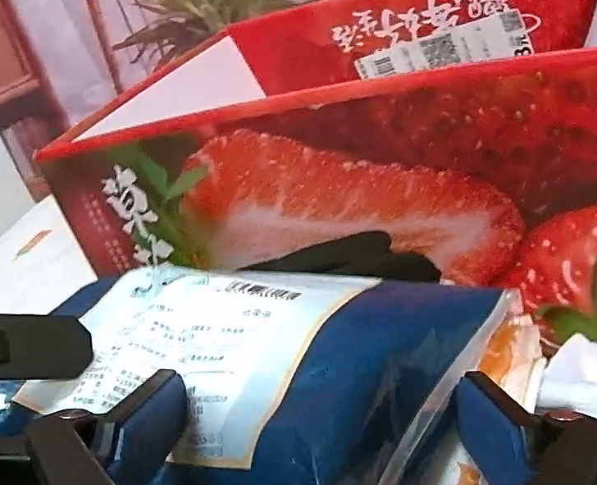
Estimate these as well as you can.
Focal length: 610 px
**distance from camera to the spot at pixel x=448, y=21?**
approximately 15.6 inches

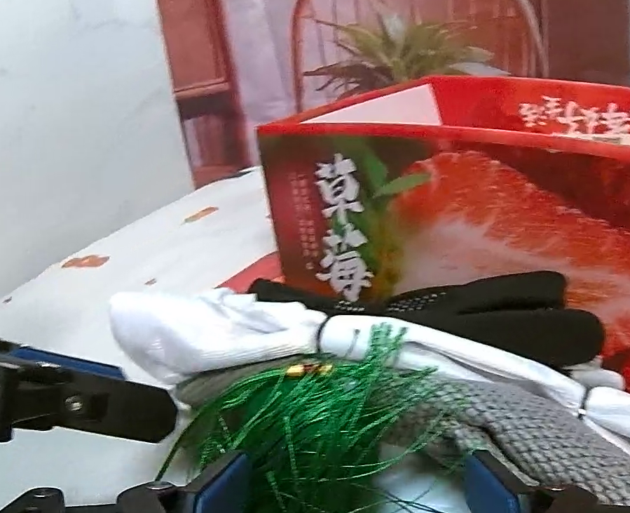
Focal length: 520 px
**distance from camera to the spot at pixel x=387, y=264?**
approximately 11.3 inches

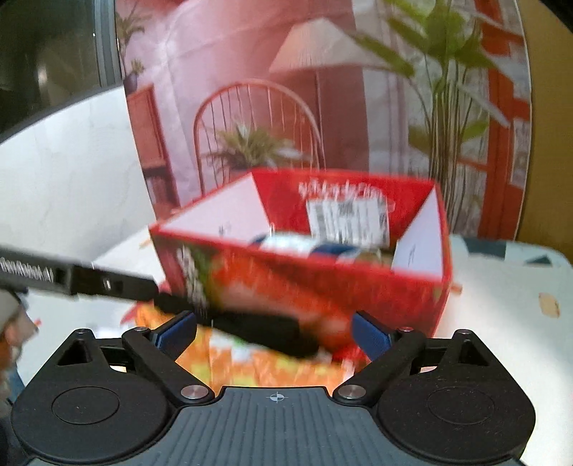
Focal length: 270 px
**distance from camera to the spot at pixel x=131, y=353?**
approximately 2.9 inches

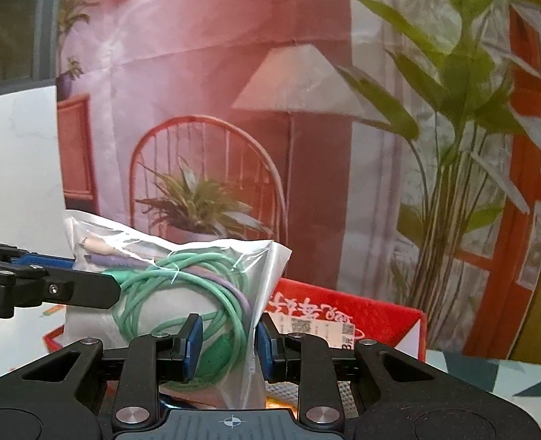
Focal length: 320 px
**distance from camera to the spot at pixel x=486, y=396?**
approximately 2.1 inches

